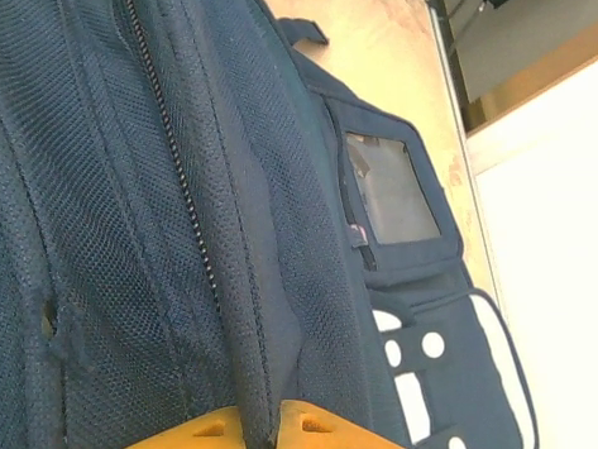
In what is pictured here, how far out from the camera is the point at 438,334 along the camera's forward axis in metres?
0.332

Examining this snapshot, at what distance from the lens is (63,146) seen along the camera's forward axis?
9.2cm

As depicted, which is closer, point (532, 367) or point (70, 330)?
point (70, 330)

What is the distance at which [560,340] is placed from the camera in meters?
0.540

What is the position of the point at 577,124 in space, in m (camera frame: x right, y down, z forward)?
(0.327, -0.117, 0.615)

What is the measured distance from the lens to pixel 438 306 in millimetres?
347

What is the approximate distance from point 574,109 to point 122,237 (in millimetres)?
660

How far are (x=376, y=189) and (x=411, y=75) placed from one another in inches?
11.42

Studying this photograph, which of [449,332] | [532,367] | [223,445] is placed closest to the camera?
[223,445]

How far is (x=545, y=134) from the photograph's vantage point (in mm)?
645

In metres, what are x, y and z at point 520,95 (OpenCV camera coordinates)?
(0.293, -0.171, 0.692)

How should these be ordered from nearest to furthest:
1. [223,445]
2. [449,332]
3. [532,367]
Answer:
1. [223,445]
2. [449,332]
3. [532,367]

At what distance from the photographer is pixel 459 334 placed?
1.134 ft

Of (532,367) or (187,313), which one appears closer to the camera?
(187,313)

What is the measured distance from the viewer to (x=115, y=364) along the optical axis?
0.088 m

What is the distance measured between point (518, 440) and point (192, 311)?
1.052 ft

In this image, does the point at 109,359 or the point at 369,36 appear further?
the point at 369,36

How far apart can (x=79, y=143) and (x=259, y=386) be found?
0.189ft

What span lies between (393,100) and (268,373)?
1.694 ft

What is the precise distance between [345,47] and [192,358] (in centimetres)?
49.7

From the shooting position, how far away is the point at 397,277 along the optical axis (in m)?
0.331

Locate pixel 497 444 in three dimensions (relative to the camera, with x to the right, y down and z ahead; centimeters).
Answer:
(12.6, 14.0, 31.7)

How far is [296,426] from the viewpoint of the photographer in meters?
0.079
